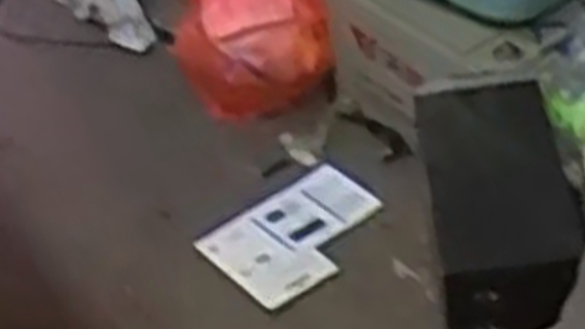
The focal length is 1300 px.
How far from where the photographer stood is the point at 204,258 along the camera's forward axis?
1.53 meters

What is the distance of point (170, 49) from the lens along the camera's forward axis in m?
2.00

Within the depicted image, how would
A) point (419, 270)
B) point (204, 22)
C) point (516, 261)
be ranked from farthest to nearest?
point (204, 22) > point (419, 270) > point (516, 261)

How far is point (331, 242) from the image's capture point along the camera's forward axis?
5.269 ft

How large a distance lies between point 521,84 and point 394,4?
0.24m

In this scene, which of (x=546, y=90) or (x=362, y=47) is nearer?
(x=546, y=90)

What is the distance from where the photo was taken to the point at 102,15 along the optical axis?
2.13m

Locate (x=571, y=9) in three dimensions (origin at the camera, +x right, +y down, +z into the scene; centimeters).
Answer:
(32.9, -18.2, 153.3)

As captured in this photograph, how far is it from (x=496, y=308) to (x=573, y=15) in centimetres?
42.3

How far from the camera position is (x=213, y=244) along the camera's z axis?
5.184 feet

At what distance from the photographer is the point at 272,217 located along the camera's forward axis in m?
1.64

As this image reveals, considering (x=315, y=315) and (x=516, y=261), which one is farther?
(x=315, y=315)

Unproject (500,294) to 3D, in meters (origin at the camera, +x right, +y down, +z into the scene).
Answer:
(0.203, 0.127, 1.268)

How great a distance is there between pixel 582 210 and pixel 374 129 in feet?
1.36

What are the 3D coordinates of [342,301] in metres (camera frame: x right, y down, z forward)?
(0.059, 0.162, 1.535)

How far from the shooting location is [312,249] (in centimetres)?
158.6

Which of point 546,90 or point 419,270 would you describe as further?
point 419,270

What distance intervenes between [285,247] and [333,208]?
0.11m

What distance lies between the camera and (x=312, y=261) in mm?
1569

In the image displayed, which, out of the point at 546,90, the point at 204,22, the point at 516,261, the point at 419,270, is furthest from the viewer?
the point at 204,22

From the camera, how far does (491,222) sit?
1.26 m

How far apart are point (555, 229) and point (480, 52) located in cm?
28.7

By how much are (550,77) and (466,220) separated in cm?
25.5
